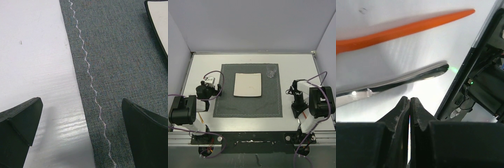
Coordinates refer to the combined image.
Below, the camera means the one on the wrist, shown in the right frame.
(1) Quick one: depth of the surface at (503, 85)? Round it.
Solution: I'd estimate 18 cm.
(2) Quick one: depth of the white bench seen at (417, 10)? Round it.
Solution: I'd estimate 10 cm.
(3) Quick one: depth of the orange spoon seen at (388, 35)? Round it.
Solution: I'd estimate 10 cm.
(4) Quick one: depth of the shiny metal utensil seen at (406, 78)? Round it.
Solution: I'd estimate 14 cm.
